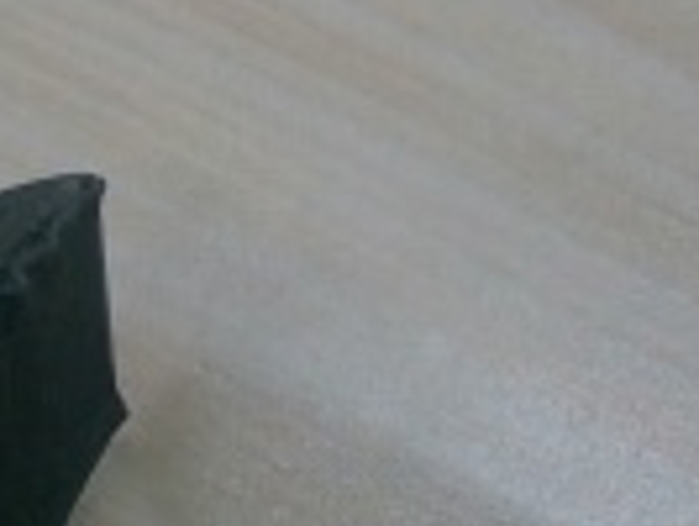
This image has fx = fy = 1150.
### Q: distance between the point at [675, 297] and the point at [391, 160], in centimetres? Don't use digits.
Three centimetres

### I want to know how far the point at [391, 160] is from the camera. [centimetres] Don't use digits.
Twelve centimetres

### Estimate how far from the lens the point at [349, 523] is. [centimetres] Don't use digits.
Eleven centimetres

### I want to know how far the point at [86, 418] is from the camera. [centimetres] Don't use digits.
Nine centimetres

### What's the depth to the point at [675, 297], in centimetres? Don't use digits.
Eleven centimetres

### is the camera less than 26 centimetres away from the point at [86, 160]
Yes

### How far away from the viewer does the point at [244, 97] sit, in centimetres? Don't use digits.
Thirteen centimetres

